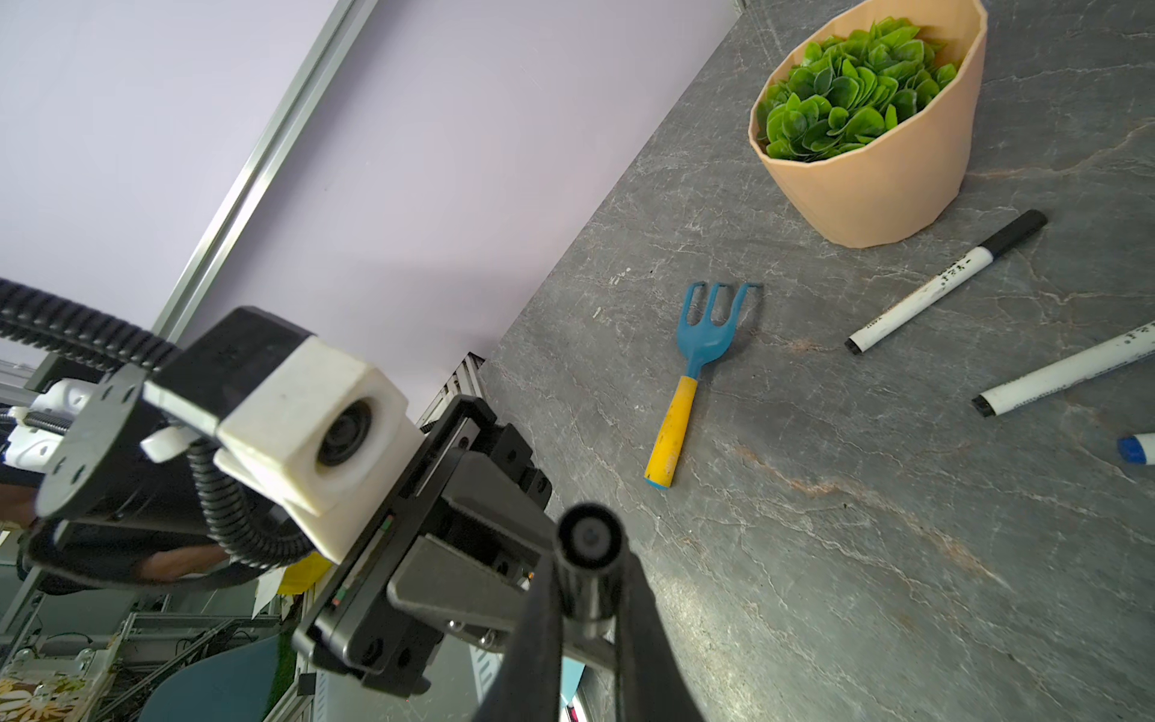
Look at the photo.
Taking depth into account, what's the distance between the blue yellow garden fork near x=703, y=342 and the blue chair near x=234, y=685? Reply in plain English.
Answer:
Close to 193.6 centimetres.
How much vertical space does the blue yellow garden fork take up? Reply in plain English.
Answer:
It stands 2.3 centimetres high.
